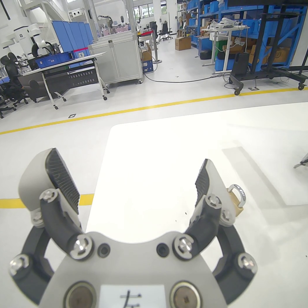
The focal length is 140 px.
the spot at pixel column 222, row 39 z distance from camera (millimetres) = 2908
camera-to-spot at pixel column 227, row 76 distance (millimetres) = 2659
the spot at pixel column 222, row 39 to the spot at pixel column 227, row 76 straight line (millimetres) = 975
distance camera to the spot at pixel column 218, row 256 (millimetres) = 233
the spot at pixel column 218, row 256 to the spot at pixel column 174, row 18 dist (millimetres) = 8209
the spot at pixel column 250, row 155 observed depth (millimetres) = 371
distance from camera to the spot at pixel column 161, row 147 (millimetres) = 418
